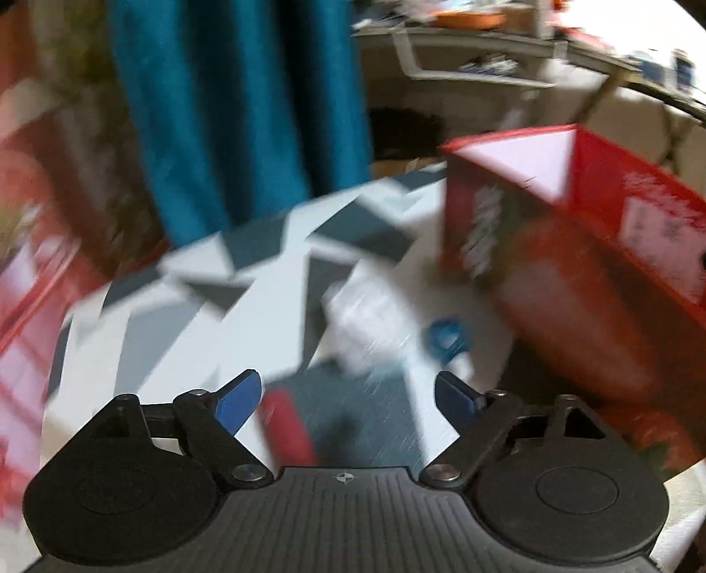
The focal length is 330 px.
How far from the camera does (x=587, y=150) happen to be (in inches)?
11.48

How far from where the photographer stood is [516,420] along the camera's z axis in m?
0.08

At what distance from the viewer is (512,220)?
0.676 feet

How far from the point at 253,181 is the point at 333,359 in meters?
0.29

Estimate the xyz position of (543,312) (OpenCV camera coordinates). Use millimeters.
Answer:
(142, 11, 206)

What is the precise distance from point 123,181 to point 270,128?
2.307ft

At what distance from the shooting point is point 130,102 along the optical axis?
25.5cm

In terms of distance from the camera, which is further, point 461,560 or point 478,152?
point 478,152

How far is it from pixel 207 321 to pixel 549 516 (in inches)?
12.67

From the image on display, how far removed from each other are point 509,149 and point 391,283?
18.1 centimetres

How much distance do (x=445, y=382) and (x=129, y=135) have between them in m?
1.09

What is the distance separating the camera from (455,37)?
18.98 inches

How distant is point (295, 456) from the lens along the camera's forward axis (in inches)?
7.29

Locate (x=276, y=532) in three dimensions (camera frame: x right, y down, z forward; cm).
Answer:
(-1.2, 3.9, 4.4)

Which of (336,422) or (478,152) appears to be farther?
(478,152)

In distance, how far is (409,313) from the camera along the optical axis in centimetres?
28.7

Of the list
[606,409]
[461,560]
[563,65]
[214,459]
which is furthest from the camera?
[563,65]

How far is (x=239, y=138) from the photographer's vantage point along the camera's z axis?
0.37m

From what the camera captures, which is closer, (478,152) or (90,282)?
(478,152)

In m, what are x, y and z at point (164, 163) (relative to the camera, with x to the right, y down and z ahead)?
(-0.224, -0.166, 0.339)

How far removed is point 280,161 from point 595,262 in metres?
0.40

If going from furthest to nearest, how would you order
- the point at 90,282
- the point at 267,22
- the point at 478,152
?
1. the point at 90,282
2. the point at 267,22
3. the point at 478,152

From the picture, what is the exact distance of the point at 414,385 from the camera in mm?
235
